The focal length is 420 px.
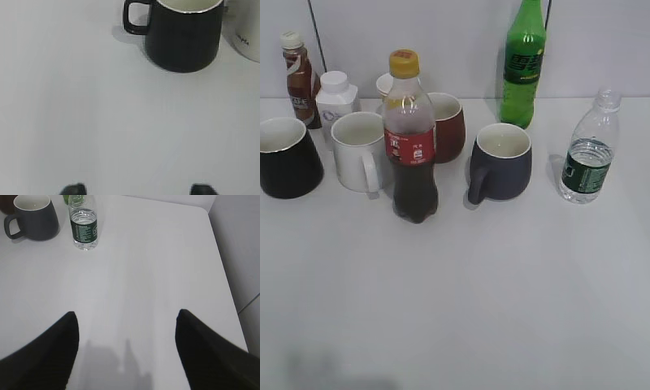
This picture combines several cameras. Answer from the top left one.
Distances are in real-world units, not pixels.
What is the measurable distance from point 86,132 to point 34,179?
0.073 m

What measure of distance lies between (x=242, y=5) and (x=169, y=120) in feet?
0.578

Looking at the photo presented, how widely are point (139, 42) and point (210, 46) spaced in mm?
101

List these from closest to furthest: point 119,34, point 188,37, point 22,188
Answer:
point 22,188
point 188,37
point 119,34

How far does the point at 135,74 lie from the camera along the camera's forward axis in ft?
1.624

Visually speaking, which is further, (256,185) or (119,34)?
(119,34)

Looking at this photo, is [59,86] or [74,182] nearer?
[74,182]

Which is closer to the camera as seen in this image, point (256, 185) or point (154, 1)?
point (256, 185)

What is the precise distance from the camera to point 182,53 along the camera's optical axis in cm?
47.1

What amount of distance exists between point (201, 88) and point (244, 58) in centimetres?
7.9

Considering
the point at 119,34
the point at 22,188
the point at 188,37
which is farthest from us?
the point at 119,34

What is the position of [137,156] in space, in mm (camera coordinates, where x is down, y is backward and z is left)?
(59, -413, -7)

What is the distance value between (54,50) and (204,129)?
0.211m

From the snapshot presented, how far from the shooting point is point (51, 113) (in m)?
0.449

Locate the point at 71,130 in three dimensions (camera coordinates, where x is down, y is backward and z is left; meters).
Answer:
(0.034, -0.434, 0.061)

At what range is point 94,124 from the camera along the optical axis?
0.440m

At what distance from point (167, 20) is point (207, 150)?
0.472 ft

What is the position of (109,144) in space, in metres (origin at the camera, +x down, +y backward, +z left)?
(0.047, -0.423, 0.020)

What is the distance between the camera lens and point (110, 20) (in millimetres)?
567

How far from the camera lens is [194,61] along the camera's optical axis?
18.97 inches

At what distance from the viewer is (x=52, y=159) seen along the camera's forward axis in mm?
408

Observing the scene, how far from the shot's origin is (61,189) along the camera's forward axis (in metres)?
0.385

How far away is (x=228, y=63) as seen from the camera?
510 millimetres
